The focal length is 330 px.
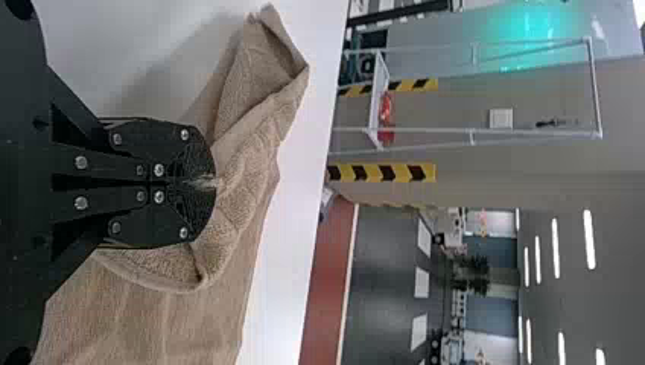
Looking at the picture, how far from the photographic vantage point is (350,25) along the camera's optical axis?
202.7 centimetres

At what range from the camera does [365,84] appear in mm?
2400

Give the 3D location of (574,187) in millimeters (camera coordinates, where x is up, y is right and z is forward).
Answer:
(-39, 1424, 1888)

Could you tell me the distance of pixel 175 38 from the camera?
0.285m

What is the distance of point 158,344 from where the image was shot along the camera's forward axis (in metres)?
0.249

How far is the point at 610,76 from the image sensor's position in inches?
70.14

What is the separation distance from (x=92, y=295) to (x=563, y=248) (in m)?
8.135

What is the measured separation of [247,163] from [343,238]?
8.806 ft

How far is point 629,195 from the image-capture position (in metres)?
1.888

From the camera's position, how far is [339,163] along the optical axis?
7.467 ft

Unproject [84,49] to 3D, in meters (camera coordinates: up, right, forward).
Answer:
(0.088, -0.162, 0.219)

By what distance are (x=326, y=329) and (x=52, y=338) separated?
2.655 m

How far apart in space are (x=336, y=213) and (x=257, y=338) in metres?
2.437

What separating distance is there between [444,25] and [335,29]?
6.816ft

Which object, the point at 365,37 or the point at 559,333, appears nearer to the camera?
the point at 365,37

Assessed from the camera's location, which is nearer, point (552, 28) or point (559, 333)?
point (552, 28)

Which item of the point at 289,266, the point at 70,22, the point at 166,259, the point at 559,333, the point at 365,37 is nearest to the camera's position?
the point at 70,22

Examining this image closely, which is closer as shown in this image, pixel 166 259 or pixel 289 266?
pixel 166 259

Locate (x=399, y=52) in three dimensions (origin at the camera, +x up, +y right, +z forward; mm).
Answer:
(899, 502, 2300)

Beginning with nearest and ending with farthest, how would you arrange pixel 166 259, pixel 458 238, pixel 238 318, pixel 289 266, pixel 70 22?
pixel 70 22
pixel 166 259
pixel 238 318
pixel 289 266
pixel 458 238

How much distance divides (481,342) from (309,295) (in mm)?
12459

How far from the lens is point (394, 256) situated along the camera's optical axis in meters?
4.706

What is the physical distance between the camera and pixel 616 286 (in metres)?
4.207
